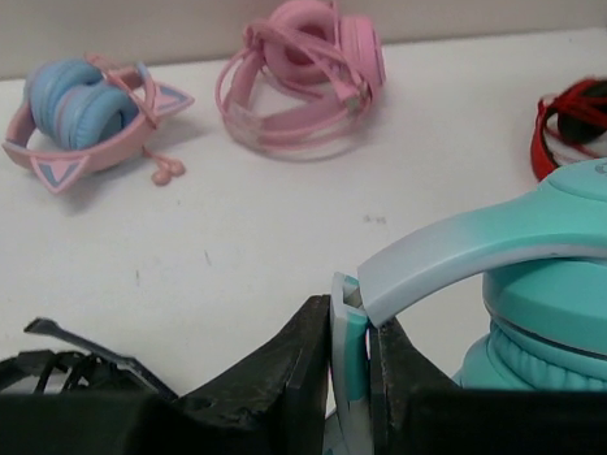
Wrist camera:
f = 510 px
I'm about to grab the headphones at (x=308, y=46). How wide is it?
19.6cm
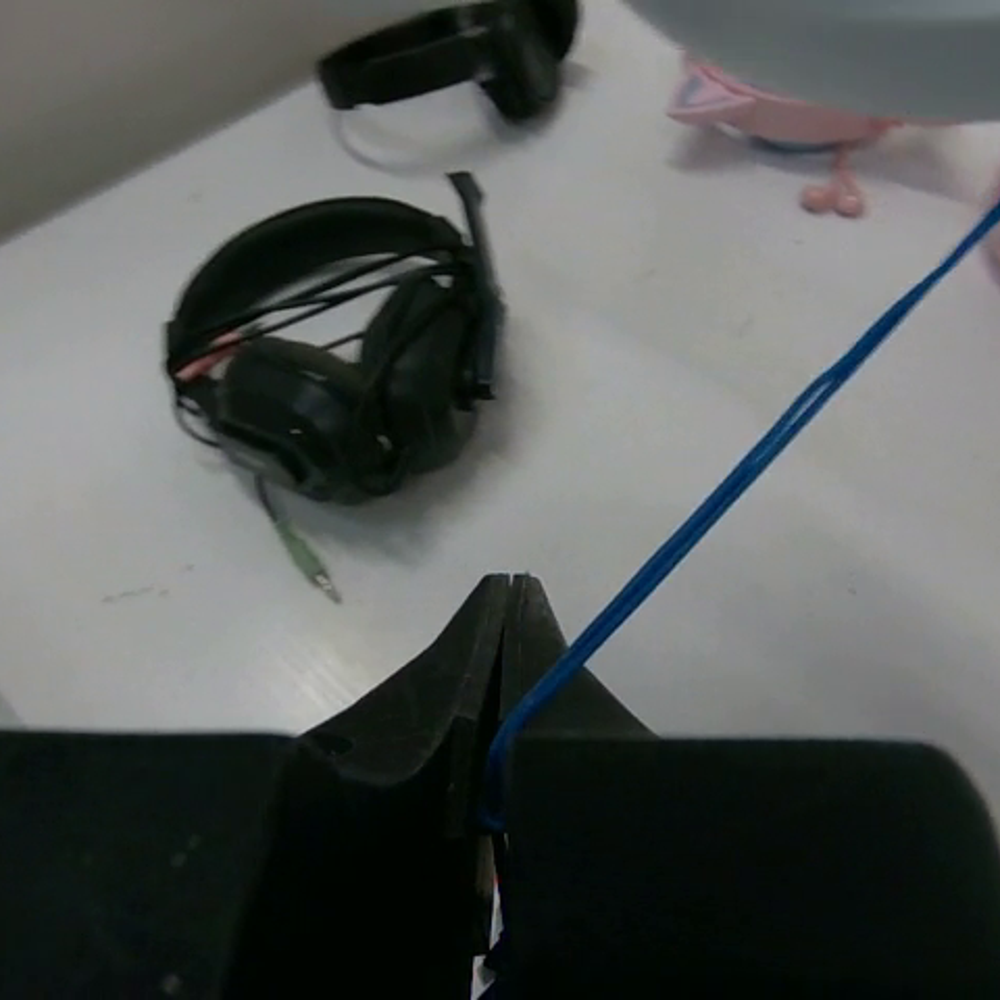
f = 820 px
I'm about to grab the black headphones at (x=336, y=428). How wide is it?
15.4cm
